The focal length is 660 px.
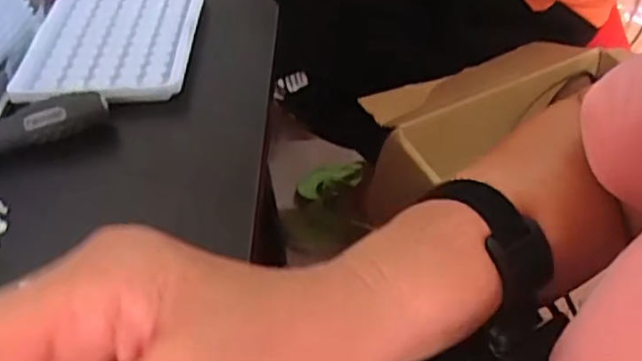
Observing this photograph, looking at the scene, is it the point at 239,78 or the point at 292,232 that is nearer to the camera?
the point at 239,78

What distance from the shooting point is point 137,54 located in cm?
44.2

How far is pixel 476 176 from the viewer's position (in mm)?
308

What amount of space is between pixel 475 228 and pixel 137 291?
0.145 metres

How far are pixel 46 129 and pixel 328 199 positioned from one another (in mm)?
944

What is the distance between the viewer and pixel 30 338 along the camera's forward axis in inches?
7.22

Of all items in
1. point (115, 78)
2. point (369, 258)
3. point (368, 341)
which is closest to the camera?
point (368, 341)

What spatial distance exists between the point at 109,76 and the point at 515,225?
0.890ft

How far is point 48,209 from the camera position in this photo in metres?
0.402

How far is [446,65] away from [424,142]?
0.222 meters

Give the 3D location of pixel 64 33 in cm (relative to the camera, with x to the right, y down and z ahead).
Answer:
(-16.3, -9.6, 45.8)

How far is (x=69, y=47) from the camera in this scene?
0.449 m

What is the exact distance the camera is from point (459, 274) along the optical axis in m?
0.258

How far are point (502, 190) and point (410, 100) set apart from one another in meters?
0.410

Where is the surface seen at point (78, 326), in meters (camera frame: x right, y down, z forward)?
(-0.062, 0.038, 0.187)

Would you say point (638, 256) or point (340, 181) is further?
point (340, 181)

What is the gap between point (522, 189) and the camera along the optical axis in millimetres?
299

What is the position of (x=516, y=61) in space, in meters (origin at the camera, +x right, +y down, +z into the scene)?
(0.231, -0.141, 0.750)

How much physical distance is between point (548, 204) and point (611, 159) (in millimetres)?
36

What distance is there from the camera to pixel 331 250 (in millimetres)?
1231

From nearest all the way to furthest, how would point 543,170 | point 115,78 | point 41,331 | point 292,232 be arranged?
point 41,331 < point 543,170 < point 115,78 < point 292,232

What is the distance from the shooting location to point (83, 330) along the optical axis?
7.42 inches

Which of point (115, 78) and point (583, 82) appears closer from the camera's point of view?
point (115, 78)
